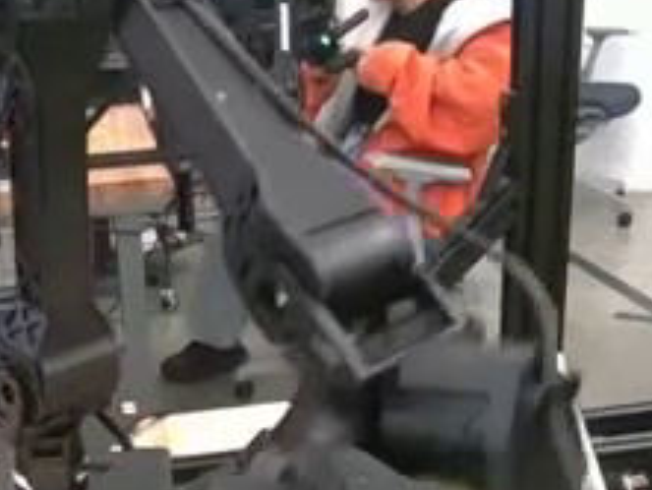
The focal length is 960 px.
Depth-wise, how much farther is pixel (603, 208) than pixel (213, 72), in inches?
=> Around 141.5 in
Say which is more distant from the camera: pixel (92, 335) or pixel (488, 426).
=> Pixel (92, 335)
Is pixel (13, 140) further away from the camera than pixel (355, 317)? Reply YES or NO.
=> YES
